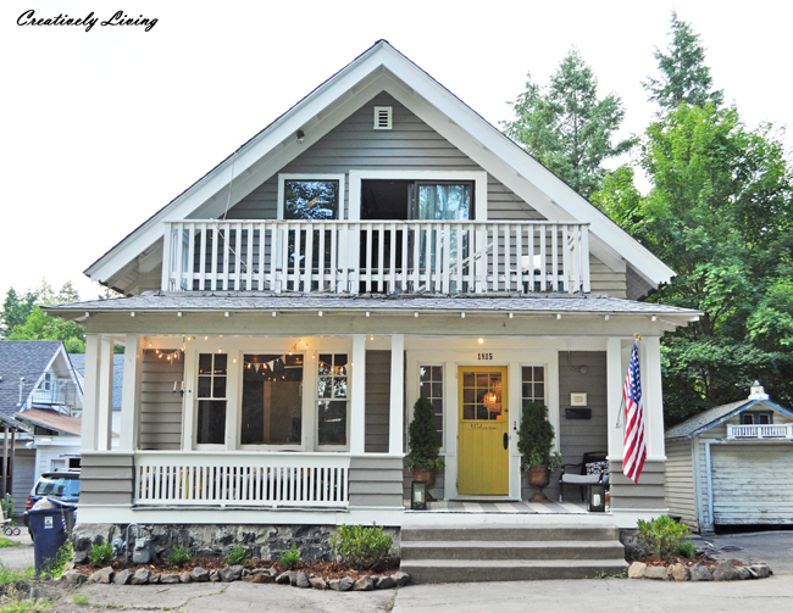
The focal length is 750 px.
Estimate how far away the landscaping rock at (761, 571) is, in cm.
793.4
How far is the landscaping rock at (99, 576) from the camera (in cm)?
812.5
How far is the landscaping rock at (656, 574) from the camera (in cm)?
789.5
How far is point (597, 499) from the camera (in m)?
9.08
